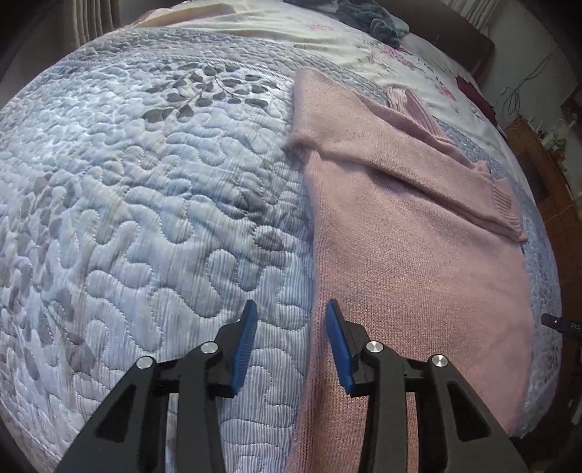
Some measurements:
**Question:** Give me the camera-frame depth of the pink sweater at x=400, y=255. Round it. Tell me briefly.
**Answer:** 17 cm from the camera.

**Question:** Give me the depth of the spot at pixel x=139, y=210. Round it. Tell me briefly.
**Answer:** 12 cm from the camera.

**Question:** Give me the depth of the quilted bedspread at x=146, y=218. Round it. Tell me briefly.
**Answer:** 12 cm from the camera.

